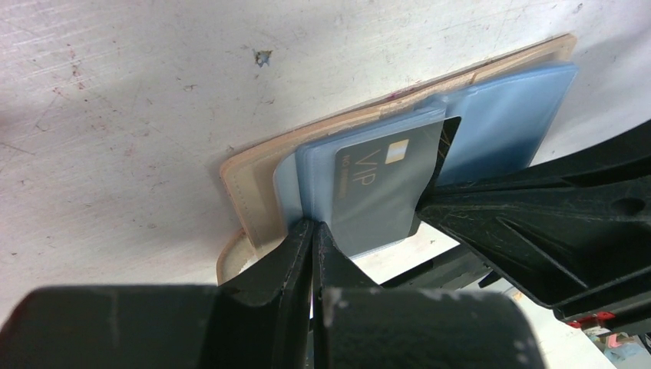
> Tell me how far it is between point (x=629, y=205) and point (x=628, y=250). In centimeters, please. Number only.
2.7
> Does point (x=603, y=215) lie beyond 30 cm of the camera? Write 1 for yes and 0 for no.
0
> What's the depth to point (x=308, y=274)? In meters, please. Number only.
0.108
